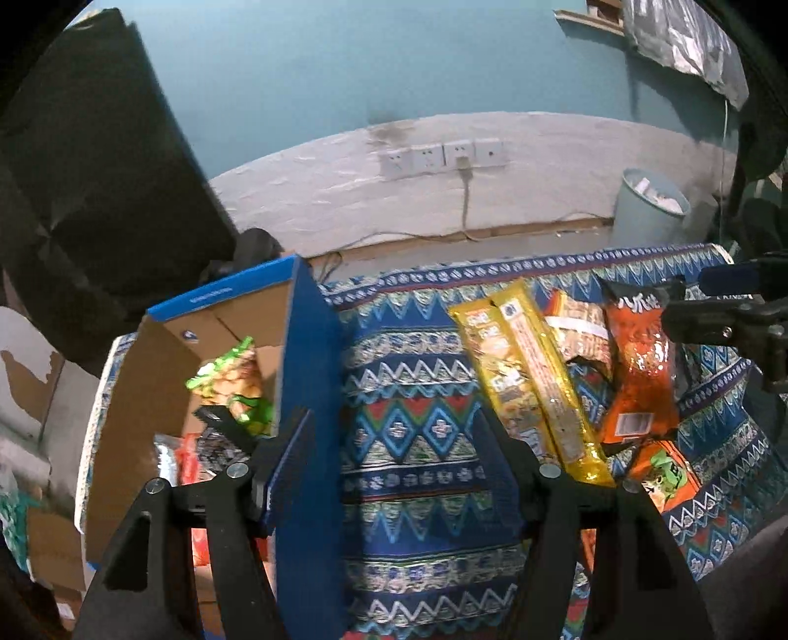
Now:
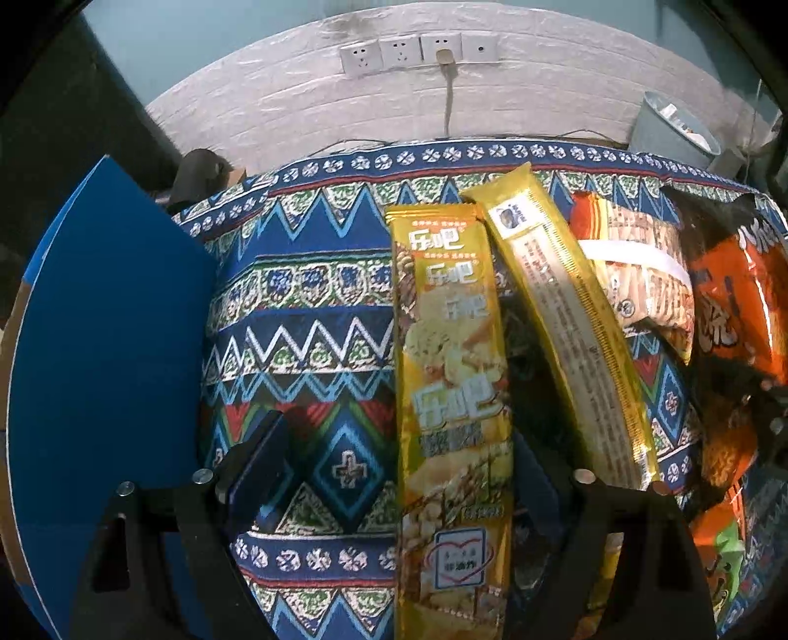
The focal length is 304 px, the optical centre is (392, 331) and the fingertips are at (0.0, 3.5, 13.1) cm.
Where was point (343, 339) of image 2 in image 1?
[434, 369]
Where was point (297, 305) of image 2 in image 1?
[409, 353]
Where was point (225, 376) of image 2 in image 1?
[365, 389]
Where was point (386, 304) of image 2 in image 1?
[453, 353]
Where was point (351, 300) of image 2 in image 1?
[436, 350]
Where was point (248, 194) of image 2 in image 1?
[359, 288]
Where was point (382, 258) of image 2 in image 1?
[448, 330]
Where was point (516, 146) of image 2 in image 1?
[515, 264]
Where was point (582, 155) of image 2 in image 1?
[554, 263]
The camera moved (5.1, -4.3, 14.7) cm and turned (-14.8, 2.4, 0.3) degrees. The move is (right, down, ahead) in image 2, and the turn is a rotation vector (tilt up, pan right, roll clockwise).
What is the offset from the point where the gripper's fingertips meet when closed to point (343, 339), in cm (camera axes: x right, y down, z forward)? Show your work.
Match in image 1: (434, 369)
Lens distortion: small
Without the rotation = (434, 369) rotated by (14.8, -2.4, -0.3) degrees = (421, 290)
Disparity in x = 421 − 343 = 78 px
Pixels from centre = 421 − 392 = 29 px
Depth = (focal length × move right − pixels from centre × move ahead) ÷ disparity = (304 × 5.1 − 29 × 14.7) ÷ 78 = (1550.4 − 426.3) ÷ 78 = 1124.1 ÷ 78 = 14.4 cm
Right of the camera = (x − centre x) × depth ÷ focal length = (343 − 392) × 14.4 ÷ 304 = -2.3 cm
Down from the camera = (y − centre y) × depth ÷ focal length = (339 − 331) × 14.4 ÷ 304 = 0.4 cm
Offset = (right, down, depth) − fingertips = (-2.3, 0.4, 14.4) − (0.0, 3.5, 13.1) = (-2.3, -3.1, 1.3) cm
Between the fingers? no
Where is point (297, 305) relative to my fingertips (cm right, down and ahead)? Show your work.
Match in image 1: (409, 353)
Lens distortion: small
Without the rotation = (409, 353) rotated by (14.8, -2.4, -0.3) degrees = (396, 274)
Disparity in x = 396 − 297 = 99 px
Pixels from centre = 396 − 392 = 4 px
Depth = (focal length × move right − pixels from centre × move ahead) ÷ disparity = (304 × 5.1 − 4 × 14.7) ÷ 99 = (1550.4 − 58.8) ÷ 99 = 1491.6 ÷ 99 = 15.1 cm
Right of the camera ≈ -4.9 cm
Down from the camera ≈ -1.3 cm
Offset = (right, down, depth) − fingertips = (-4.9, -1.3, 15.1) − (0.0, 3.5, 13.1) = (-4.9, -4.8, 2.0) cm
Between the fingers? no
